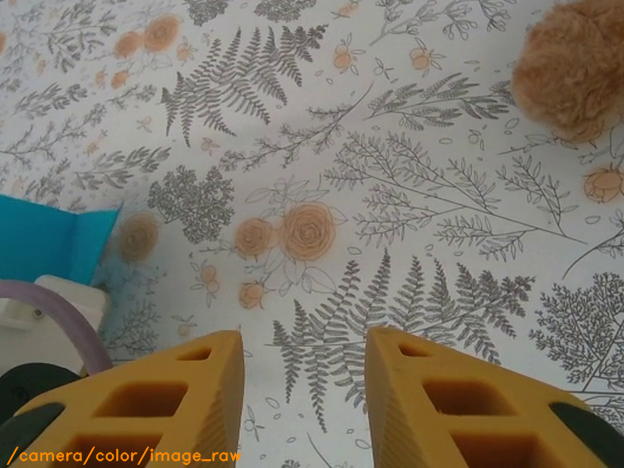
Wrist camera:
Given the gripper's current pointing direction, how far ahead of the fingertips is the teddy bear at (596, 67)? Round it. 14cm
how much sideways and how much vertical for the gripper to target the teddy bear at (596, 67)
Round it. 13cm right, then 3cm up
